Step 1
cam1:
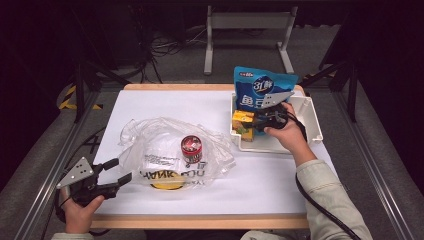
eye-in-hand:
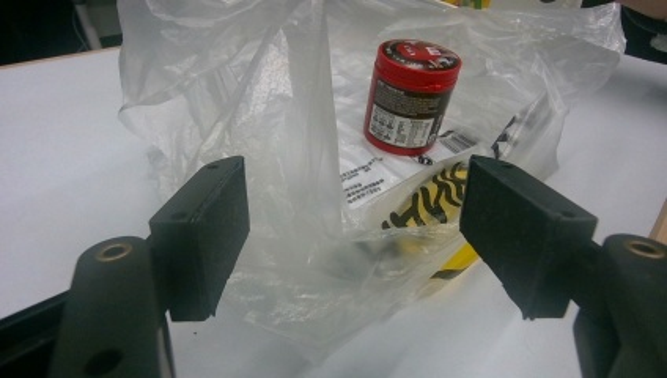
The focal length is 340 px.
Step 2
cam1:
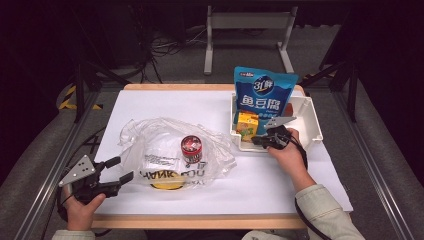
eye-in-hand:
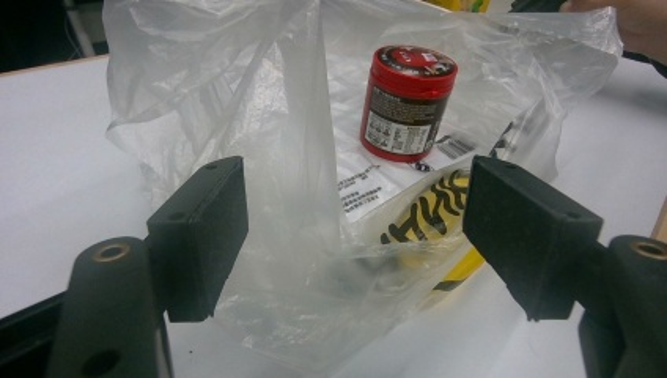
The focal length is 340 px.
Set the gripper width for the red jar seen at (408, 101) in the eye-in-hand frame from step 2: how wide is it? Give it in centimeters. 6.0 cm
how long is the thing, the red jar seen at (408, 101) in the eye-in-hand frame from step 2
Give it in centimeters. 8.8 cm
